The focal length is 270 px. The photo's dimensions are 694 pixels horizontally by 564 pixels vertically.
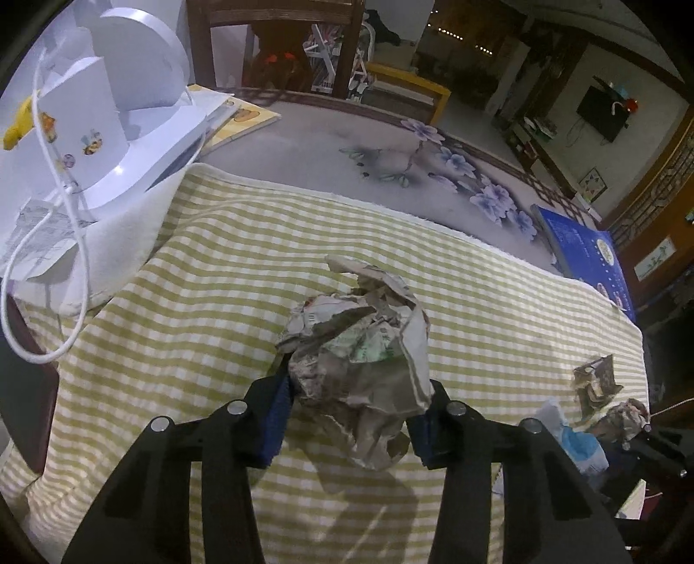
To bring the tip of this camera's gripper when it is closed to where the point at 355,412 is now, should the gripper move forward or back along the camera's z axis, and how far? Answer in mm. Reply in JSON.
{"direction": "back", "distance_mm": 45}

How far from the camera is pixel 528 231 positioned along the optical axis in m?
0.261

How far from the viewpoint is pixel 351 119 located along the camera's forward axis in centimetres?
29.1

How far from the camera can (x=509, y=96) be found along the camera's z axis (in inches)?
112.53

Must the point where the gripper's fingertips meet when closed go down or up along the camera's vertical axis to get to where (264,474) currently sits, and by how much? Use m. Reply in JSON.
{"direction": "down", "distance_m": 0.053}

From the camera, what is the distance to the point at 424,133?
1.049 feet

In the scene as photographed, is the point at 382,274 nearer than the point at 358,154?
Yes

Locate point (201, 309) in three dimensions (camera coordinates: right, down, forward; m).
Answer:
(-0.079, 0.009, 0.129)

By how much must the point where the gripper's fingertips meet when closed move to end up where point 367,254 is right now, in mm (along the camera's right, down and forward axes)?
(13, -60, 46)

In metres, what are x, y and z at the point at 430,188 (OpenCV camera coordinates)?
(0.083, -0.104, 0.245)

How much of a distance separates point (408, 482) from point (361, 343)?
0.307 ft

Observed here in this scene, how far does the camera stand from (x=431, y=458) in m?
0.062

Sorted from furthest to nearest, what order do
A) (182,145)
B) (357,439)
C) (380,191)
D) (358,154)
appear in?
1. (358,154)
2. (380,191)
3. (182,145)
4. (357,439)

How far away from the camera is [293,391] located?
99 millimetres

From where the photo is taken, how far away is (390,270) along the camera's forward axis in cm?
17.5

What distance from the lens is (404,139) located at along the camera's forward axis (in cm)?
29.1

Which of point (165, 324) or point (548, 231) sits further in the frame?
point (548, 231)

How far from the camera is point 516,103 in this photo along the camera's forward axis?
8.976 feet

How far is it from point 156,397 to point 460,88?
5258mm

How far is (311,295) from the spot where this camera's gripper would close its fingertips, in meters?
0.043

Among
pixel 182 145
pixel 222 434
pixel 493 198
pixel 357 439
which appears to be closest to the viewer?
pixel 222 434

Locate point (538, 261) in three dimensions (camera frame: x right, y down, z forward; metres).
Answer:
(0.208, -0.033, 0.235)

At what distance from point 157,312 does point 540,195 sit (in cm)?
50.8

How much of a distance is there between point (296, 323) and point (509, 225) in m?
0.268

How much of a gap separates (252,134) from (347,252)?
180 millimetres

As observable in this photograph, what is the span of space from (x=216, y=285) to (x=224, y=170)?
11.8 centimetres

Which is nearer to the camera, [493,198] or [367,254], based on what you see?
[367,254]
